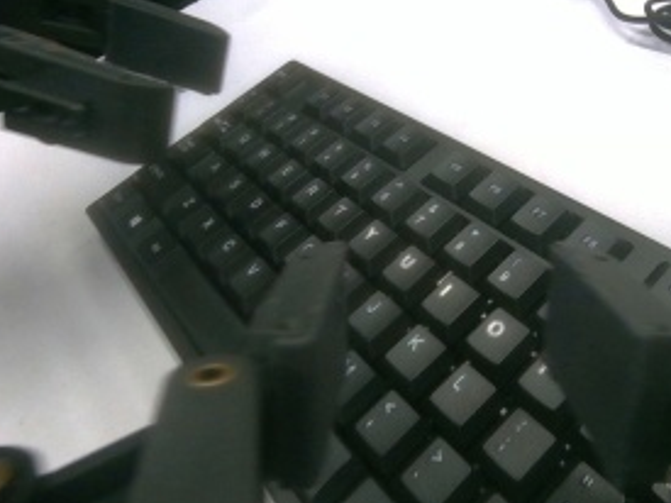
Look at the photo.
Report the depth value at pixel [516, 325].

14.4cm.

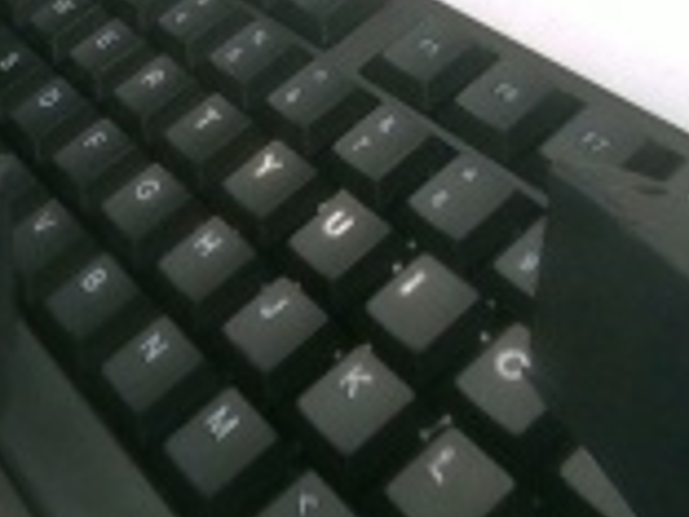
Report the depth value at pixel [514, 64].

18.1cm.

